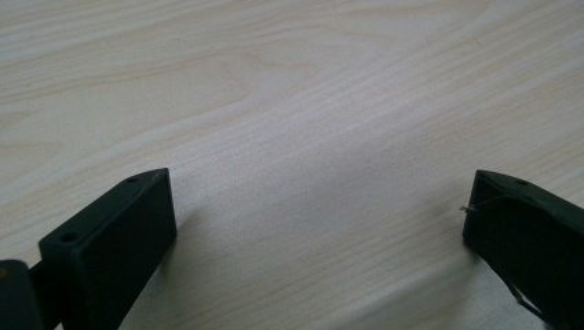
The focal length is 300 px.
1. Please tell me the depth of the spot at (x=506, y=29) as seen from the camera.
14.2 cm
2. How far is the spot at (x=183, y=156) from the spot at (x=491, y=46)?
14.5 cm
3. Distance from camera to the spot at (x=58, y=35): does it exceed 10 cm?
yes
4. How far away from the viewer does the spot at (x=541, y=308) sit?
6.6 cm
5. the camera and the spot at (x=491, y=46) less than 30 cm apart?
yes
